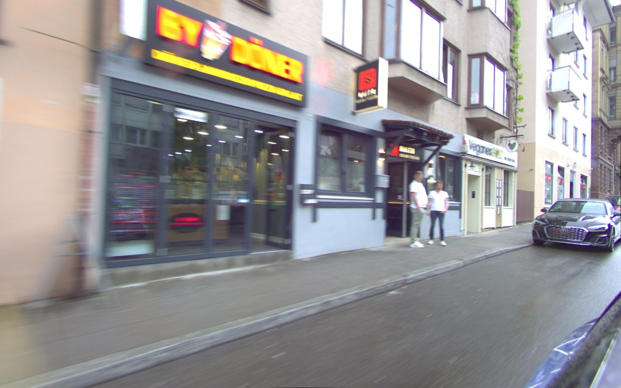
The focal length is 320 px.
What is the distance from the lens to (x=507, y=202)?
14.2 meters

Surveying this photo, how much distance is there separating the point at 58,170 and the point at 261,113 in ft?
10.3

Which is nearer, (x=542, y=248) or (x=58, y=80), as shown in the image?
(x=58, y=80)

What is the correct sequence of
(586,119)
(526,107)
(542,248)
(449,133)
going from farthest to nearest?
(586,119)
(526,107)
(449,133)
(542,248)

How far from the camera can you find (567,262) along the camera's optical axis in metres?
8.91

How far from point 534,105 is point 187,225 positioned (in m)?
18.2

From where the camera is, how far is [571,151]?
830 inches

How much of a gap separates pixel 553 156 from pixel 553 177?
1172 millimetres

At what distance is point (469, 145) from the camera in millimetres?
10775

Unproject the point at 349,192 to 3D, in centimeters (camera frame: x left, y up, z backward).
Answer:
(-99, -6, -736)

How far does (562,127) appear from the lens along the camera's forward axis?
775 inches

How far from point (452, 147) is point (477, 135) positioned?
6.60 ft

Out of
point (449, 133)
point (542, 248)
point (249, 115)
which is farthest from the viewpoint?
point (449, 133)

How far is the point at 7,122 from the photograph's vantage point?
11.9ft

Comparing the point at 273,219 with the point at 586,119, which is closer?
the point at 273,219

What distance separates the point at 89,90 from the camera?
402 cm

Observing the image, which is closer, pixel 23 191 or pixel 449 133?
pixel 23 191

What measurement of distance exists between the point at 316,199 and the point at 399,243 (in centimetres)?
310

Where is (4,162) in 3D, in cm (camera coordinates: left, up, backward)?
(340, 30, -361)

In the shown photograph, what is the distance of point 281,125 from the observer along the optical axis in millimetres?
6746

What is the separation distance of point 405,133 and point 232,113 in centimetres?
426

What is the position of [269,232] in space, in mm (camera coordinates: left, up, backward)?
(817, -894, -7067)

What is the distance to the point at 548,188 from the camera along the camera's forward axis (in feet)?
57.2
